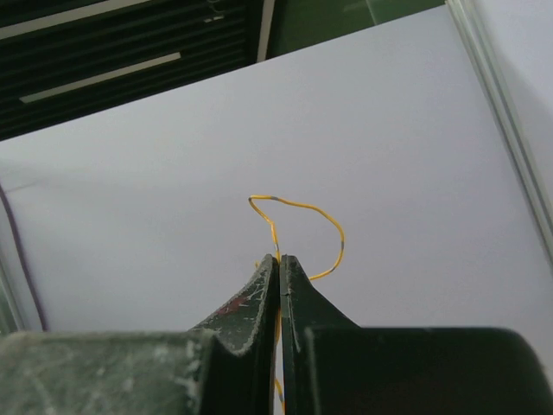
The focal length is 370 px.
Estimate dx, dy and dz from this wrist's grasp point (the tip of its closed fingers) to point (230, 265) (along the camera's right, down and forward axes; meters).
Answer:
(-0.089, 0.088, 0.559)

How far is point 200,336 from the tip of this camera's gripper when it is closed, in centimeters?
11.6

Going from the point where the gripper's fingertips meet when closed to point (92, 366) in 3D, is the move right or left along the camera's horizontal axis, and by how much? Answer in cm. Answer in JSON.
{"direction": "left", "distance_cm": 1.8}

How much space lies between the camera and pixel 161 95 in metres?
0.720

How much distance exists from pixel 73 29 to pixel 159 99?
185.1 centimetres

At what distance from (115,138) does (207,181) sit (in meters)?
0.188

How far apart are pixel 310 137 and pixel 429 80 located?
0.922ft

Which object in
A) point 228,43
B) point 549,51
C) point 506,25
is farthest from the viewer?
point 228,43

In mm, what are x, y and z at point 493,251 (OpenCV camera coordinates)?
(452, 91, 753)

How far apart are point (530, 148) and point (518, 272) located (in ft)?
0.854

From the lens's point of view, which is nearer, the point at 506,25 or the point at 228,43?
the point at 506,25

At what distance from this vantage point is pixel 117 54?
2.480 m

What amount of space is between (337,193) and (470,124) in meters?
0.324

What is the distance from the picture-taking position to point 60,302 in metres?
0.679

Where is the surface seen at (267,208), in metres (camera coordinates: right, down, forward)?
(-0.017, 0.003, 0.720)

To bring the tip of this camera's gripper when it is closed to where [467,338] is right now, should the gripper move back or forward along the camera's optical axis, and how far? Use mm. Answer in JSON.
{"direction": "back", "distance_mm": 116}

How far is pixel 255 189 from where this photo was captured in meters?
0.721

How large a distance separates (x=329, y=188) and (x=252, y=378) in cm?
69.5

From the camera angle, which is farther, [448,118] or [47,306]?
[448,118]

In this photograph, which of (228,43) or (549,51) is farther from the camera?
(228,43)

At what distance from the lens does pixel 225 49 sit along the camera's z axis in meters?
2.917

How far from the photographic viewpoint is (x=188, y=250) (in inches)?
27.68

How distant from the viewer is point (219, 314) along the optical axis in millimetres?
88

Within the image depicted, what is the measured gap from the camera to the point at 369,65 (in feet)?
2.479

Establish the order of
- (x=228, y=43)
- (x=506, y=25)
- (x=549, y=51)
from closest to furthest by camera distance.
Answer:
(x=549, y=51)
(x=506, y=25)
(x=228, y=43)

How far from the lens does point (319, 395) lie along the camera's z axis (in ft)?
0.102

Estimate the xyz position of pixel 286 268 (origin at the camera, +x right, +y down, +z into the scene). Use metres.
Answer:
(0.003, 0.020, 0.124)
